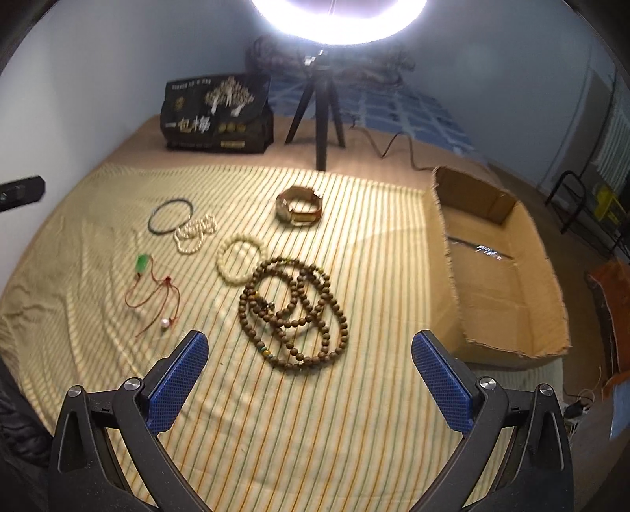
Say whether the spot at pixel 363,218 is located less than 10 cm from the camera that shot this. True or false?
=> False.
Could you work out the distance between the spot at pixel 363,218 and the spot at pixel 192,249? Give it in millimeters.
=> 212
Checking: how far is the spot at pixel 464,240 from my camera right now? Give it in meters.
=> 0.284
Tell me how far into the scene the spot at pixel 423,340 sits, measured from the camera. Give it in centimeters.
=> 9.5
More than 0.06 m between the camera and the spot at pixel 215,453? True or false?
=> True.
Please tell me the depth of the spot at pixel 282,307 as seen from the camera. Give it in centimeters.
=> 22.2
